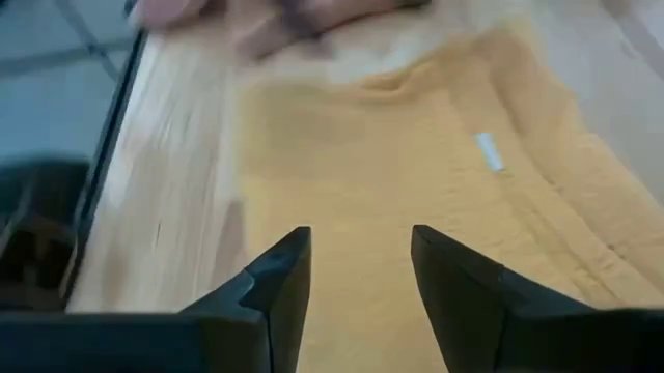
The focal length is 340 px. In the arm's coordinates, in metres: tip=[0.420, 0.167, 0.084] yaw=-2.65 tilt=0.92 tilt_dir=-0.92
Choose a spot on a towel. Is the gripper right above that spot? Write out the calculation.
Towel: at (394, 177)
Going straight down, the gripper lands at: (383, 303)
Gap right in the picture ~ 0.013 m
Gap up in the picture ~ 0.078 m
Picture right, in the arm's axes = (cos(yaw), sin(yaw)) = (cos(-2.65), sin(-2.65)) = (-0.882, -0.472)
Picture up, in the arm's axes = (-sin(yaw), cos(yaw)) = (0.472, -0.882)
Move = gap right * picture right + gap up * picture up = 0.013 * (-0.882, -0.472) + 0.078 * (0.472, -0.882) = (0.025, -0.075) m
New position = tip + move = (0.420, 0.167) + (0.025, -0.075) = (0.445, 0.092) m
Distance to move = sqrt(0.025**2 + (-0.075)**2) = 0.079 m
Lined up (within 0.02 m)? 0.079 >= 0.02, so no
